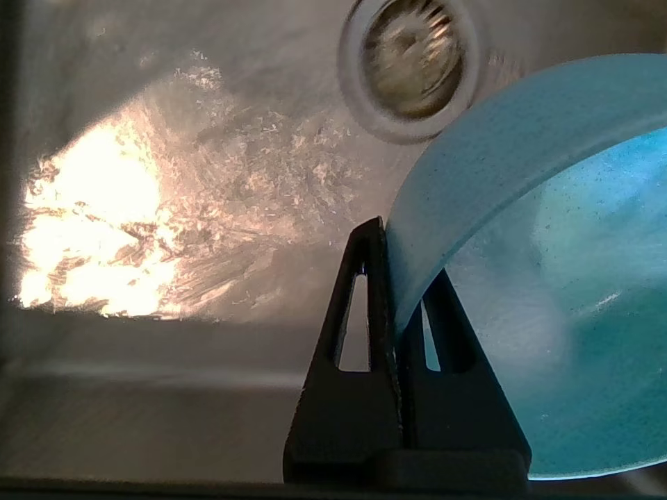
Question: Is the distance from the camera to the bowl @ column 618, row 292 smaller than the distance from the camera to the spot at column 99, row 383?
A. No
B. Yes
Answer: B

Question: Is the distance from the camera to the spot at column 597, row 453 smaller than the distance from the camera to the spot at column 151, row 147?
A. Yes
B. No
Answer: A

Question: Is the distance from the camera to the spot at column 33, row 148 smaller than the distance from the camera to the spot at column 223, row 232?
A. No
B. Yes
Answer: B

